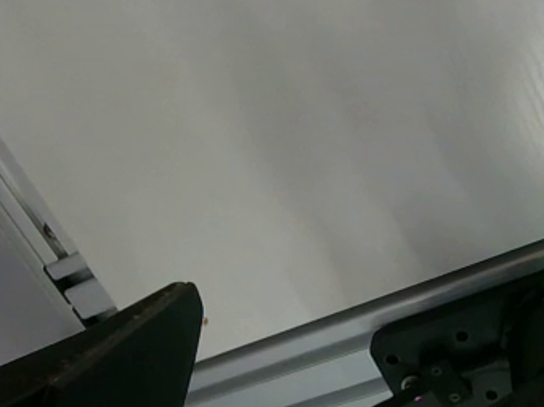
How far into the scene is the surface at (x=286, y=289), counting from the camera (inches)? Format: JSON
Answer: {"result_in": 13.4}
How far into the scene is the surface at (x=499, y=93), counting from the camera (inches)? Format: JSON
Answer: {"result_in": 10.6}
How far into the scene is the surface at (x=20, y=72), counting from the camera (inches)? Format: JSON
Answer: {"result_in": 13.1}
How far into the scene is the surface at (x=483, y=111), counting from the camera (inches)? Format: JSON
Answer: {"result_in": 10.8}
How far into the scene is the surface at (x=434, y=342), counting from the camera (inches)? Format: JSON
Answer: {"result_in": 12.7}
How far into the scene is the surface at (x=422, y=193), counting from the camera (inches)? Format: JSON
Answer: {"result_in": 11.8}
